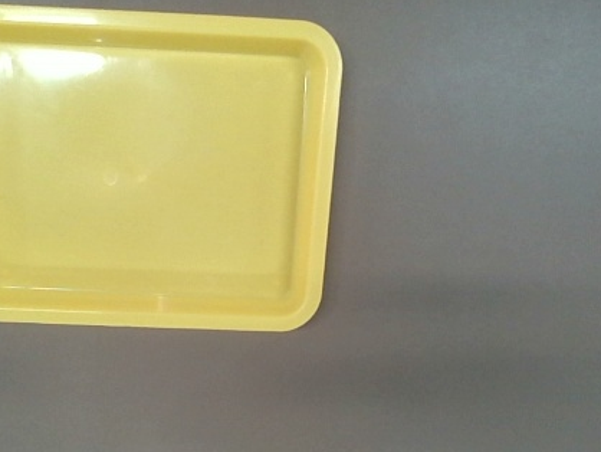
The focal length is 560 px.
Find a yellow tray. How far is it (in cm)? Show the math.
Location: (140, 163)
Endpoints: (124, 326), (139, 11)
Size in pixels = √((139 - 124)² + (326 - 11)²) = 315 px
Real size ≈ 26.7 cm
Distance from the camera = focal length · real size / size in pixels = 560 · 26.7 / 315 = 47.5 cm
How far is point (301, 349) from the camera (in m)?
0.547
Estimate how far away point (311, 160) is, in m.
0.488
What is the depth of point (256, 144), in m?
0.499
